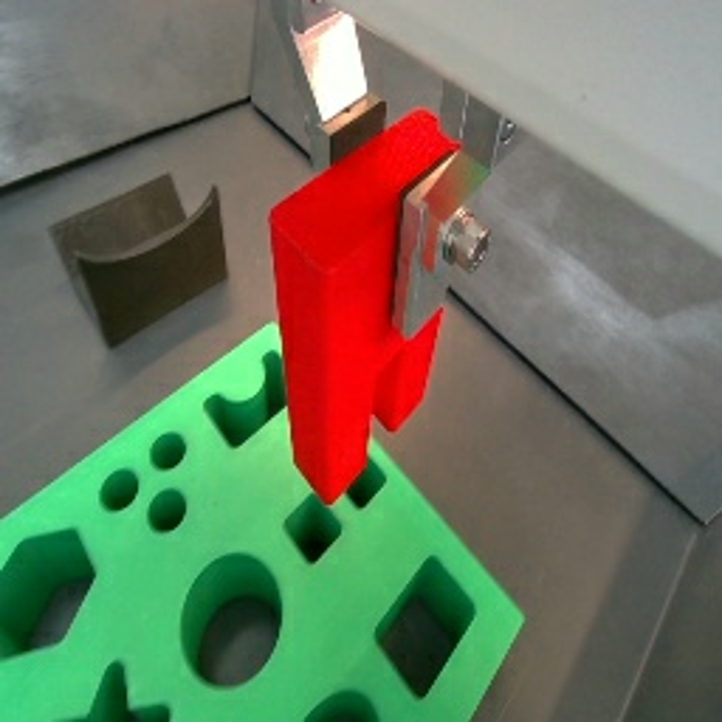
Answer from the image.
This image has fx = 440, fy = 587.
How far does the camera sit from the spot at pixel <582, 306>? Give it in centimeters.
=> 39.0 cm.
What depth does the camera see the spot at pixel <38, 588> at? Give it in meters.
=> 0.260 m.
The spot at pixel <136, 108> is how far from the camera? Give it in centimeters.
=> 54.1 cm.
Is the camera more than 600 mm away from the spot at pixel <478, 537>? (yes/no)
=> No.
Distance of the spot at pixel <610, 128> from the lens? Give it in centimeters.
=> 6.5 cm.
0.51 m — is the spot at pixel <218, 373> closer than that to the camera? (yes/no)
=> Yes.
